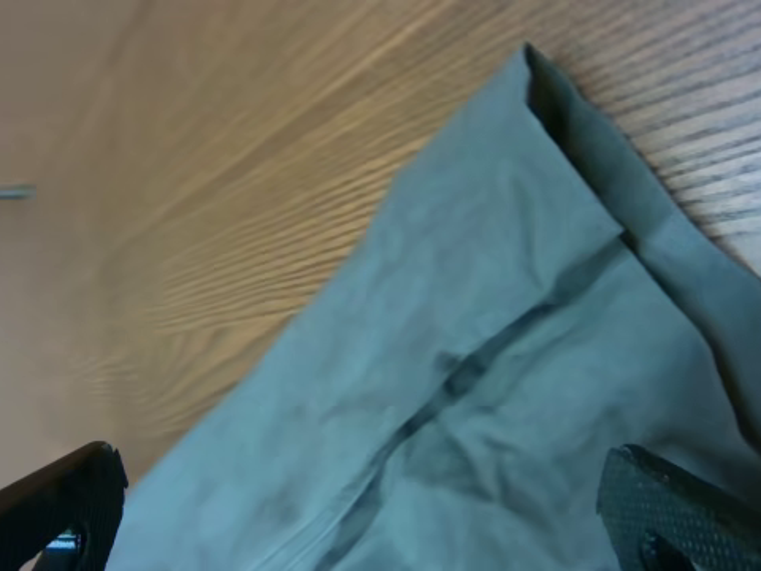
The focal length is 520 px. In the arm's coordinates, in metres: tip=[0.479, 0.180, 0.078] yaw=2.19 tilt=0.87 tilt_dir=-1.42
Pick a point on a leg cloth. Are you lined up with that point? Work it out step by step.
Leg cloth: pixel (493, 365)
Where the gripper would land if lowered vertically: (546, 396)
Error right in the image ≈ -0.016 m
Error up in the image ≈ 0.007 m
Image right, in the arm's axes = (cos(yaw), sin(yaw)) = (cos(2.19), sin(2.19)) = (-0.580, 0.814)
Image up, in the arm's axes = (-sin(yaw), cos(yaw)) = (-0.814, -0.580)
Move = error right × image right + error up × image up = -0.016 × (-0.580, 0.814) + 0.007 × (-0.814, -0.580) = (0.004, -0.017) m
New position = tip + move = (0.479, 0.180) + (0.004, -0.017) = (0.483, 0.163) m
Length of the move = √(0.004² + (-0.017)²) = 0.017 m
Lined up (within 0.02 m)? 0.017 < 0.02, so yes
